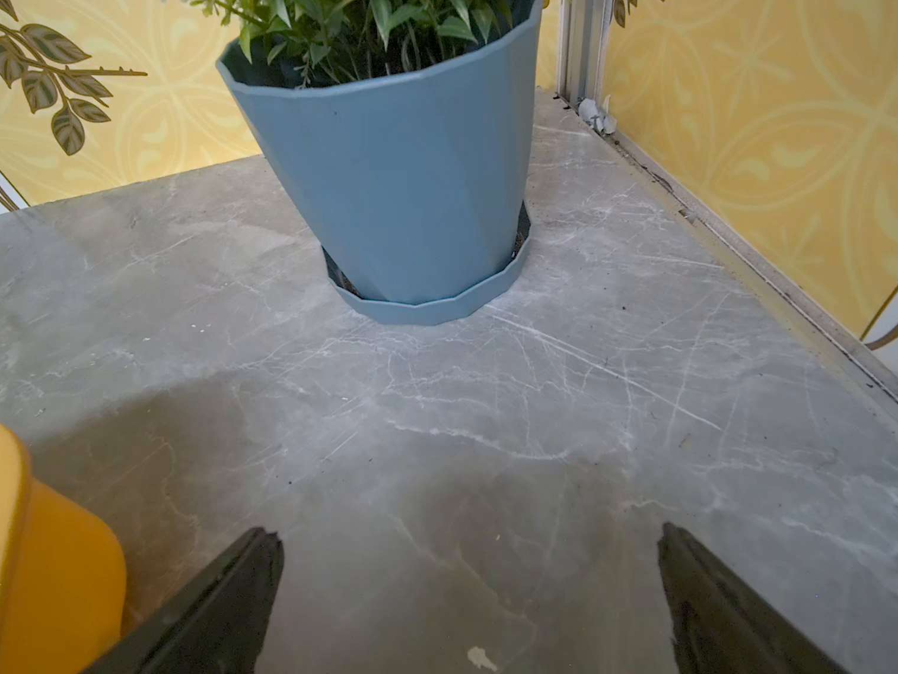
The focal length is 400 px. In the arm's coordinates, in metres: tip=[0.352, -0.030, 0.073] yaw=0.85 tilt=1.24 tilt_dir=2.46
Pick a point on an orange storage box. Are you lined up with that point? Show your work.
Orange storage box: at (0, 566)
Spot straight below the gripper: (478, 615)
Gap right in the image ≈ -0.114 m
Gap up in the image ≈ -0.002 m
Image right, in the arm's axes = (cos(yaw), sin(yaw)) = (cos(0.85), sin(0.85)) = (0.660, 0.751)
Image up, in the arm's axes = (-sin(yaw), cos(yaw)) = (-0.751, 0.660)
Move = gap right × image right + gap up × image up = -0.114 × (0.660, 0.751) + (-0.002) × (-0.751, 0.660) = (-0.074, -0.087) m
Target = tip + move = (0.352, -0.030) + (-0.074, -0.087) = (0.278, -0.117) m
Distance to move = √((-0.074)² + (-0.087)²) = 0.114 m
Lined up (within 0.02 m)? 0.114 ≥ 0.02, so no
